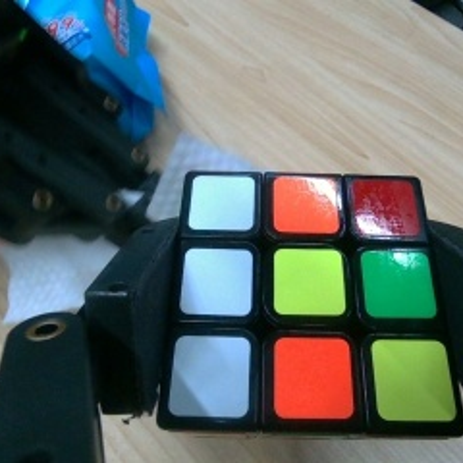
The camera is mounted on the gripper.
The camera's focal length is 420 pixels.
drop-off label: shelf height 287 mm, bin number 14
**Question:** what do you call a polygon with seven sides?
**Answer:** a seven-sided polygon is called a heptagon.

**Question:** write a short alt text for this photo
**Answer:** a scrambled puzzle cube held between black gripper parts above a wooden surface.

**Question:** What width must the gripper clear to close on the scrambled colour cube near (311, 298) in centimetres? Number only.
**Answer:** 4.9

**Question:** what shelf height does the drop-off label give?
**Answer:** the label gives a shelf height of 287 mm.

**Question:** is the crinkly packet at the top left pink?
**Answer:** no, it's blue

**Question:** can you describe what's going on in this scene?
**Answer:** a puzzle cube with mixed-up coloured stickers is held between black gripper parts over a light wood-grain surface. behind it there's some black machinery with brass-coloured fittings, a whitish textured sheet and a shiny blue packet.

